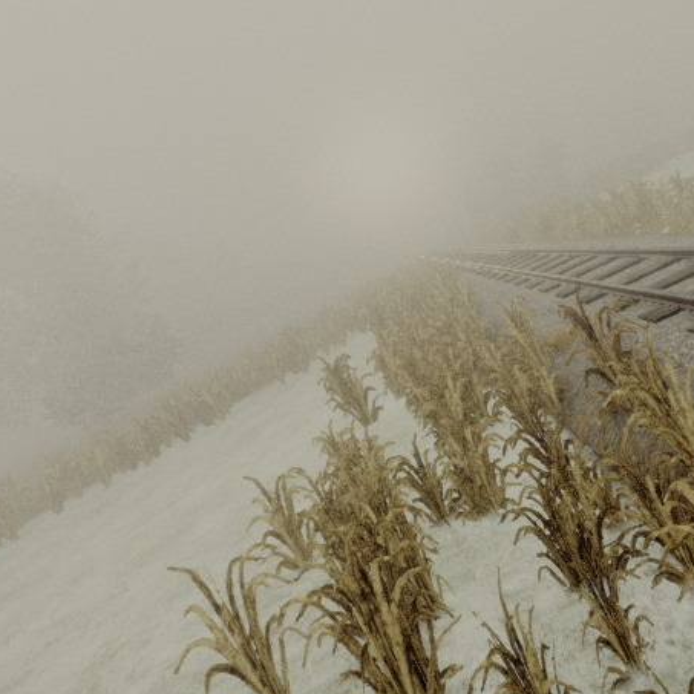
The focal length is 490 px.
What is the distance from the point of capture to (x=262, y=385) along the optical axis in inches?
946

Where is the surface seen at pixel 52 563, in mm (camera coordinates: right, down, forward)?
(-7661, 5550, 14074)

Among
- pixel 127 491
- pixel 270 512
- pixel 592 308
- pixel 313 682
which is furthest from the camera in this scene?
pixel 127 491

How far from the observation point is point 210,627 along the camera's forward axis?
471cm

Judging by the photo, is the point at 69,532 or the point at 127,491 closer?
the point at 69,532

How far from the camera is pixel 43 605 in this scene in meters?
11.5

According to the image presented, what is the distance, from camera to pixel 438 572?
6156mm

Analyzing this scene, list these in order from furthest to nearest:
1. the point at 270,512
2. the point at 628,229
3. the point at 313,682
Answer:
the point at 628,229 → the point at 270,512 → the point at 313,682

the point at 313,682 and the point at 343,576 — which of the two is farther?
the point at 313,682

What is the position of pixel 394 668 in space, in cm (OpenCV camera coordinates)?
(37, 239, 398)

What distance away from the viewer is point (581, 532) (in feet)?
14.5

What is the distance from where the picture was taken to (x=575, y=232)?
1828 centimetres

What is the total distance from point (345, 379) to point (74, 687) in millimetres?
6663

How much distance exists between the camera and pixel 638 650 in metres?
3.47

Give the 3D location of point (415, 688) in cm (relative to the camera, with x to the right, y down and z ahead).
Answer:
(54, 256, 402)

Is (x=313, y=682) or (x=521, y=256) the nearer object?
(x=313, y=682)

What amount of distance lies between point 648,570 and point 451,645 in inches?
78.8

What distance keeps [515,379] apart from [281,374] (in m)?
15.5

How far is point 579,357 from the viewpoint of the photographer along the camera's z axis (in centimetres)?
755

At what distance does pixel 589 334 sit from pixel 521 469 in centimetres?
200

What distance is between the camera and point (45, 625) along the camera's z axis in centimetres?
1041
